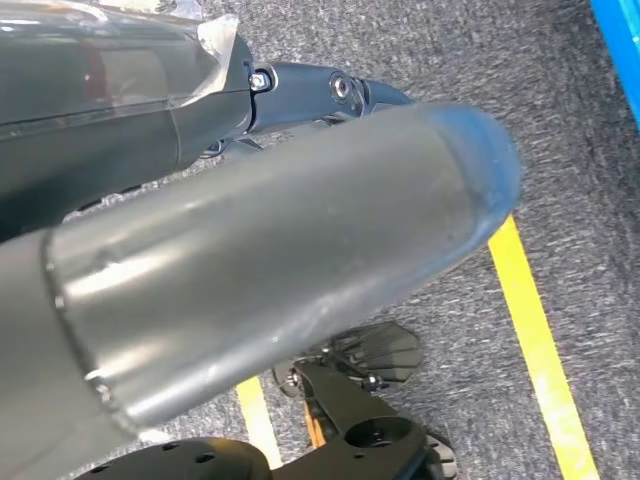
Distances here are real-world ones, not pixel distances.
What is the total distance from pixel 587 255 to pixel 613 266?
1.8 centimetres

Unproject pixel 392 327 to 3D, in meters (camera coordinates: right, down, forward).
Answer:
(0.051, 0.061, 0.303)

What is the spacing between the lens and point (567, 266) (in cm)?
28.9

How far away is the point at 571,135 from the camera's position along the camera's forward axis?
0.29 metres

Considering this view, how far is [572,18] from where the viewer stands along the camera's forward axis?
0.28 m

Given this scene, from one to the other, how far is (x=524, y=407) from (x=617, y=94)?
21.8cm

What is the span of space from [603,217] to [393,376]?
0.18 metres

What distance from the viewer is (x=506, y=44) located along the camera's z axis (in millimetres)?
292

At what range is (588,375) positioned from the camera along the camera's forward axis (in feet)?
0.94

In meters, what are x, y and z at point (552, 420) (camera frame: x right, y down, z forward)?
(0.159, 0.123, 0.292)

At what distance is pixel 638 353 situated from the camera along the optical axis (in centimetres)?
28.2

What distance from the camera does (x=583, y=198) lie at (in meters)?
0.29

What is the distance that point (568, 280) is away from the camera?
0.29 meters

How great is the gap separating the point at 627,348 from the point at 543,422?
0.243 feet

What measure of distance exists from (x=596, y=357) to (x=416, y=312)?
0.398 ft

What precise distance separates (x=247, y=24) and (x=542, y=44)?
20.9 centimetres

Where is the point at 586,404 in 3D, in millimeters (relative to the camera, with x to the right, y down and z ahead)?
(179, 111, 288)

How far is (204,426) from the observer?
0.35 metres
